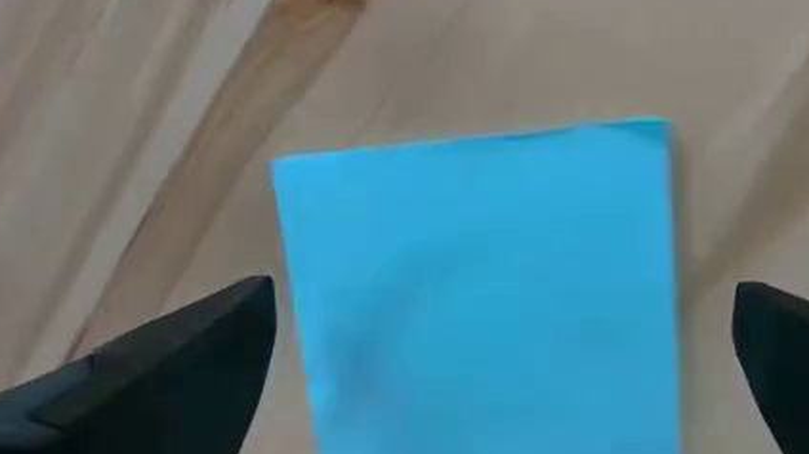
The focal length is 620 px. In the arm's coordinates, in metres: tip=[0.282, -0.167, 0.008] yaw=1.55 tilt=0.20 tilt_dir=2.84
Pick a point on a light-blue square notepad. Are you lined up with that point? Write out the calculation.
Light-blue square notepad: pixel (487, 313)
Going straight down, the gripper lands at: (507, 282)
Offset right in the picture ≈ -0.005 m
Offset up in the picture ≈ -0.007 m
Picture right, in the arm's axes = (cos(yaw), sin(yaw)) = (cos(1.55), sin(1.55)) = (0.021, 1.000)
Picture up, in the arm's axes = (-sin(yaw), cos(yaw)) = (-1.000, 0.021)
Move = offset right × picture right + offset up × picture up = -0.005 × (0.021, 1.000) + (-0.007) × (-1.000, 0.021) = (0.007, -0.005) m
Target = tip + move = (0.282, -0.167) + (0.007, -0.005) = (0.289, -0.172) m
Distance to move = √(0.007² + (-0.005)²) = 0.009 m
Lined up (within 0.02 m)? 0.009 < 0.02, so yes
